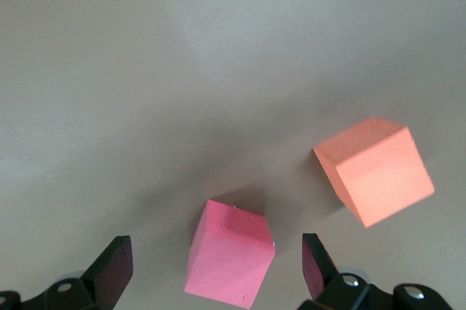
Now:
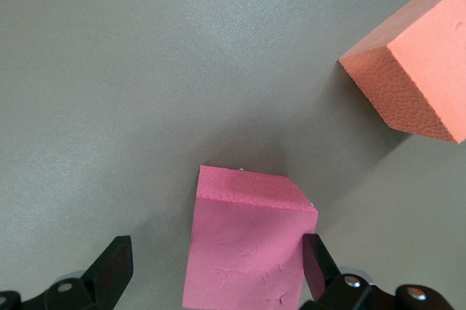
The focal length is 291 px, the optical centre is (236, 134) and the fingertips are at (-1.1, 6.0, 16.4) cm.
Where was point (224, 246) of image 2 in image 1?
[216, 261]
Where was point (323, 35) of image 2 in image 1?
[306, 129]
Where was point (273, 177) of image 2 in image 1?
[254, 216]
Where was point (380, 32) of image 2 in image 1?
[340, 143]
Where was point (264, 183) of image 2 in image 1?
[247, 221]
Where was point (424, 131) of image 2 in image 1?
[352, 212]
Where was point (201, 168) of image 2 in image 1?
[207, 202]
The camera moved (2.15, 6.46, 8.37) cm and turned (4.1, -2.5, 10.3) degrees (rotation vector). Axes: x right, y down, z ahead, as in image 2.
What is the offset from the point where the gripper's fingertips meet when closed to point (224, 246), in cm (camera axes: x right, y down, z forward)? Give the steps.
Match in image 1: (216, 261)
Lens distortion: small
Without the rotation = (216, 261) rotated by (-4.1, 2.5, -10.3) degrees = (254, 287)
Parallax in y = 287 - 246 = 41 px
Pixels from centre = 287 - 134 = 153 px
Depth = (focal length × move down - pixels from centre × move ahead) / parallax = (291 × 6.46 - 153 × 8.37) / 41 = (1879.86 - 1280.61) / 41 = 599.25 / 41 = 14.6 cm
Right of the camera = (x - centre x) × depth / focal length = (224 - 236) × 14.6 / 291 = -0.6 cm
Down from the camera = (y - centre y) × depth / focal length = (246 - 134) × 14.6 / 291 = 5.6 cm
From the fingertips = (right, down, depth) - fingertips = (-0.6, 5.6, 14.6) - (-1.1, 6.0, 16.4) = (0.5, -0.4, -1.8) cm
Between the fingers? yes
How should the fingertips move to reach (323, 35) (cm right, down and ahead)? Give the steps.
Match in image 1: (306, 129)
Lens distortion: small
Without the rotation = (306, 129) rotated by (-4.1, 2.5, -10.3) degrees = (319, 136)
Parallax in y = 136 - 35 = 101 px
Pixels from centre = 136 - 134 = 2 px
Depth = (focal length × move down - pixels from centre × move ahead) / parallax = (291 × 6.46 - 2 × 8.37) / 101 = (1879.86 - 16.74) / 101 = 1863.12 / 101 = 18.4 cm
Right of the camera = (x - centre x) × depth / focal length = (323 - 236) × 18.4 / 291 = 5.5 cm
Down from the camera = (y - centre y) × depth / focal length = (35 - 134) × 18.4 / 291 = -6.3 cm
From the fingertips = (right, down, depth) - fingertips = (5.5, -6.3, 18.4) - (-1.1, 6.0, 16.4) = (6.6, -12.3, 2.0) cm
Between the fingers? no
